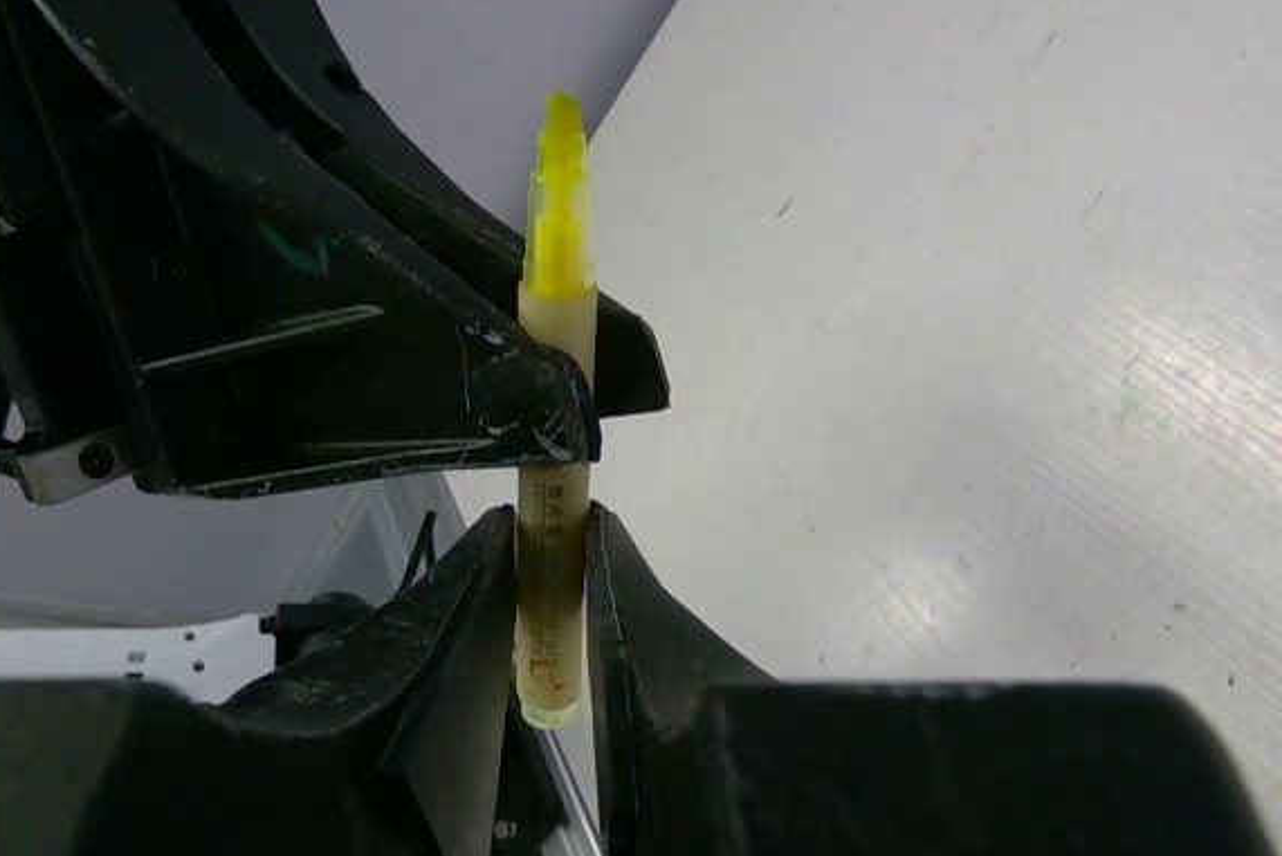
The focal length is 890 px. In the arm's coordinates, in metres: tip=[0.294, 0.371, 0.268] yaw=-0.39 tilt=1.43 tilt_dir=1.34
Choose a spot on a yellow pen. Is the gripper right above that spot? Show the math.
Yellow pen: at (555, 290)
Where the gripper would land: (1138, 701)
Offset right in the picture ~ 0.037 m (measured in the arm's xy plane; from this camera angle, the point appears left of the landing spot)
Offset up in the picture ~ 0.016 m
Picture right, in the arm's axes = (cos(yaw), sin(yaw)) = (cos(-0.39), sin(-0.39)) = (0.925, -0.380)
Picture up, in the arm's axes = (-sin(yaw), cos(yaw)) = (0.380, 0.925)
Move = offset right * picture right + offset up * picture up = 0.037 * (0.925, -0.380) + 0.016 * (0.380, 0.925) = (0.040, 0.001) m
New position = tip + move = (0.294, 0.371) + (0.040, 0.001) = (0.334, 0.372) m
Length of the move = sqrt(0.040**2 + 0.001**2) = 0.040 m
Lined up (within 0.02 m)? 0.040 >= 0.02, so no
